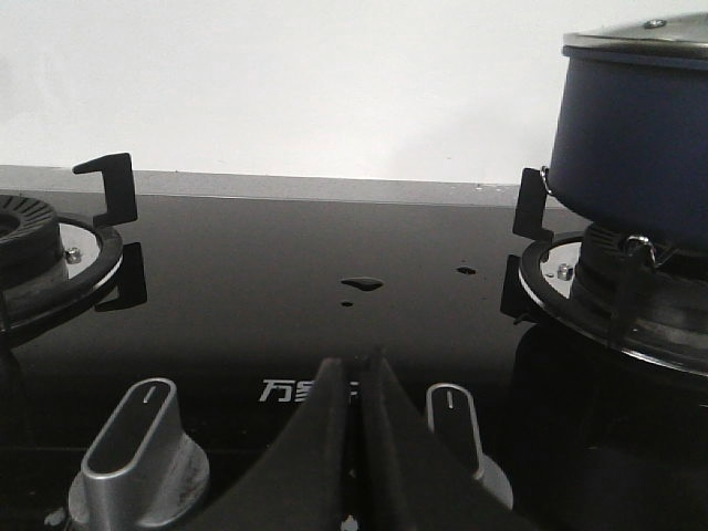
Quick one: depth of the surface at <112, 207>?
38.6 centimetres.
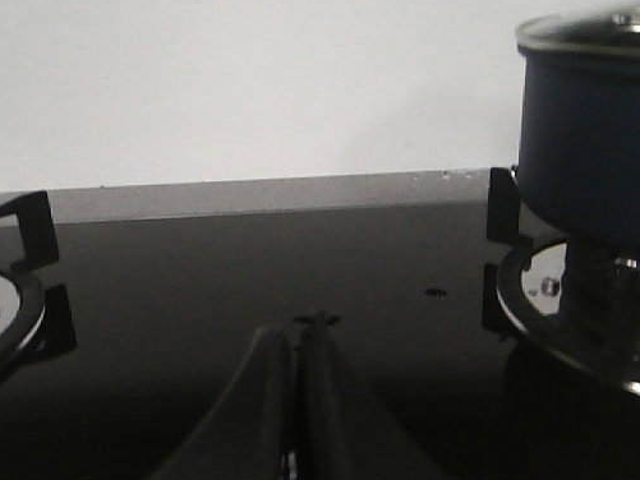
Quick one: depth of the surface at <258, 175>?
58.5 centimetres.
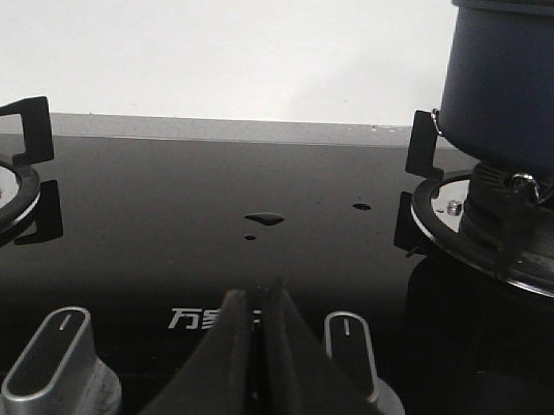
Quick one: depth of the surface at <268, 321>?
10.0 centimetres.
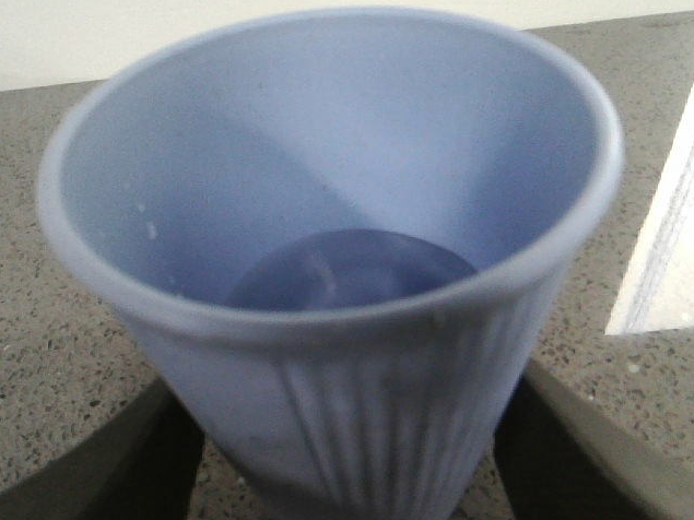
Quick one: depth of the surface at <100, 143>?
9.2 centimetres.
